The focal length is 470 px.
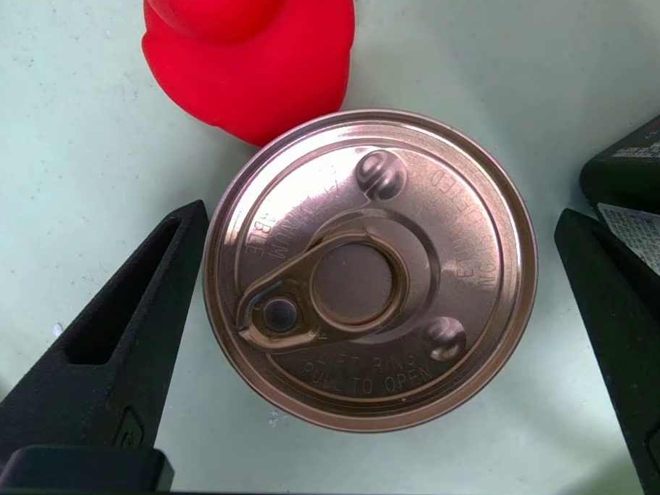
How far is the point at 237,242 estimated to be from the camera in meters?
0.095

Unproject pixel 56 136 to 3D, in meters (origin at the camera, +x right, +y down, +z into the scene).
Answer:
(-0.065, -0.026, 0.112)

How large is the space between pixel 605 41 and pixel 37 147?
13.7 cm

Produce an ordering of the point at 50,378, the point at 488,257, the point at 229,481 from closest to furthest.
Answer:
1. the point at 50,378
2. the point at 488,257
3. the point at 229,481

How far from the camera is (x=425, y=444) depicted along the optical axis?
13.4 cm

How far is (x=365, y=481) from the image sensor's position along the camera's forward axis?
0.137 m

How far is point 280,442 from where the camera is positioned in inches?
5.24

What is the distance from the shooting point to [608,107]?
112mm

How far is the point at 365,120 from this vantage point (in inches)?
3.62

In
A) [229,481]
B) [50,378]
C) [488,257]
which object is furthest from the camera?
[229,481]

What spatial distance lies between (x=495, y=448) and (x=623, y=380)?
0.061 m

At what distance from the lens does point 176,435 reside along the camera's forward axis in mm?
132

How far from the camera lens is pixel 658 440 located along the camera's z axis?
0.246ft

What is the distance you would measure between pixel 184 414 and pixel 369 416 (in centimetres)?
6.1

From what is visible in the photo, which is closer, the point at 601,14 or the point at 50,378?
the point at 50,378

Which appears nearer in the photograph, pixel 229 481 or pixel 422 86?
pixel 422 86

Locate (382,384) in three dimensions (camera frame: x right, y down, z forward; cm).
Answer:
(1.0, 2.7, 9.4)

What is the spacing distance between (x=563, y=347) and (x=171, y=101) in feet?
0.394

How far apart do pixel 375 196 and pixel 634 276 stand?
54mm

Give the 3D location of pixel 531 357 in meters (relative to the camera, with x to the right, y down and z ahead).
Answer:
(0.056, 0.030, 0.128)

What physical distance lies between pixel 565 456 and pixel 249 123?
12.9 centimetres

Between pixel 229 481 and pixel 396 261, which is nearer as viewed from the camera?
pixel 396 261

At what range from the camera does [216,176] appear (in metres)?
0.115
